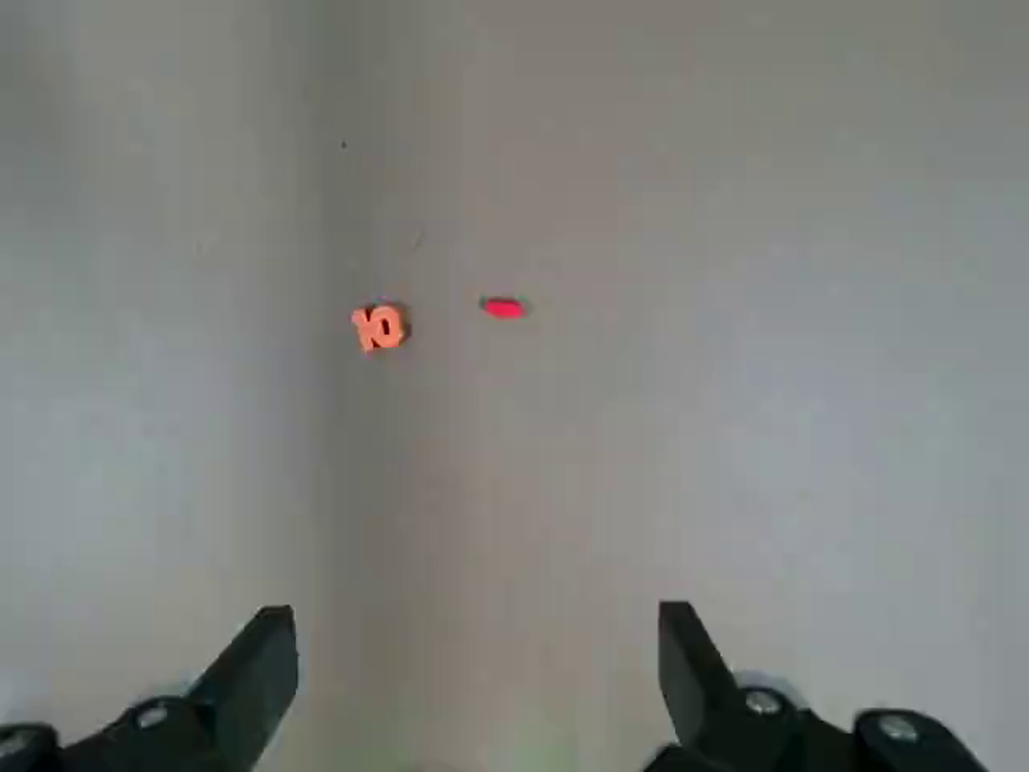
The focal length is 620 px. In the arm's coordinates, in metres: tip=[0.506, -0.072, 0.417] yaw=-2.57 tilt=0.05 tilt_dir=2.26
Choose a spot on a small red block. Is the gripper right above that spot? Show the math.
Small red block: pixel (499, 306)
Where the gripper would land: (506, 372)
Offset right in the image ≈ -0.006 m
Offset up in the image ≈ 0.060 m
Image right, in the arm's axes = (cos(yaw), sin(yaw)) = (cos(-2.57), sin(-2.57)) = (-0.841, -0.541)
Image up, in the arm's axes = (-sin(yaw), cos(yaw)) = (0.541, -0.841)
Move = offset right × image right + offset up × image up = -0.006 × (-0.841, -0.541) + 0.060 × (0.541, -0.841) = (0.038, -0.047) m
Goal = tip + move = (0.506, -0.072) + (0.038, -0.047) = (0.544, -0.119) m
Length of the move = √(0.038² + (-0.047)²) = 0.060 m
Lined up (within 0.02 m)? 0.060 ≥ 0.02, so no
